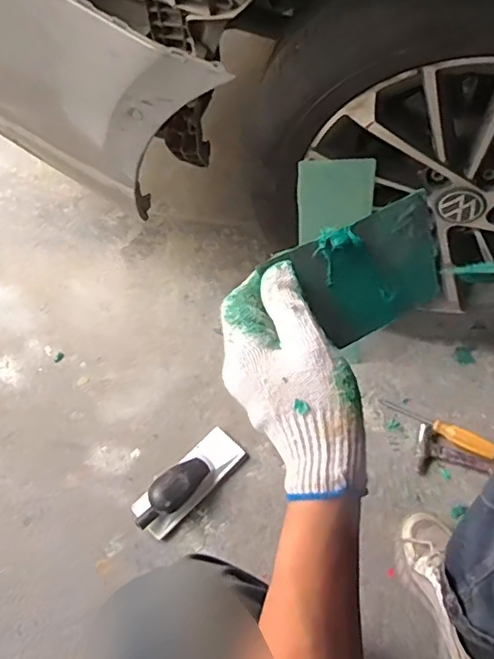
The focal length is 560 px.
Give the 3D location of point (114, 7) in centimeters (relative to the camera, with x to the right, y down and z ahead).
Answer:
(-17.2, -41.9, 72.8)

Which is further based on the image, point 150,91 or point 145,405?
point 145,405

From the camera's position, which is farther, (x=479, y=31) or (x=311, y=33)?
(x=311, y=33)

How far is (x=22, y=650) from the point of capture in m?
0.83

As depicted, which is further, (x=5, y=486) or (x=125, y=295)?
(x=125, y=295)

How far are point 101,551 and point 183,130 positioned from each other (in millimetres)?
681

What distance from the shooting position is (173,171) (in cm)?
135.9

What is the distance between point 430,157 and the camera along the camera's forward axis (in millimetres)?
751

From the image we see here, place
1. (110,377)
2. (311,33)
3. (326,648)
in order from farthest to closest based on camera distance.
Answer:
(110,377)
(311,33)
(326,648)

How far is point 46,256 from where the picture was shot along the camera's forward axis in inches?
49.12

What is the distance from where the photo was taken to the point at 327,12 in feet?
2.05

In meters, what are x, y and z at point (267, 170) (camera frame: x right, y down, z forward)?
(0.030, -0.232, 0.820)

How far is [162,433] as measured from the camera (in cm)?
100.0

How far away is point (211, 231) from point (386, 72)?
64.9 centimetres

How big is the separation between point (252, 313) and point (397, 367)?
0.76 meters

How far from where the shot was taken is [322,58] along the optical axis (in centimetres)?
66.3

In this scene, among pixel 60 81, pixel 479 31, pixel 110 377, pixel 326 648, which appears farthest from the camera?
pixel 110 377

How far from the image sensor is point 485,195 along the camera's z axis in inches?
31.03

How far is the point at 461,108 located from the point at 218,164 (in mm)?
661

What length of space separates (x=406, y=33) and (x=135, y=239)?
30.83 inches

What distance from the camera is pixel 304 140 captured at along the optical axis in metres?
0.76

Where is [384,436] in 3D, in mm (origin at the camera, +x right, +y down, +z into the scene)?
(236, 184, 972)

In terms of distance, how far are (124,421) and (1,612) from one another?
0.35 m
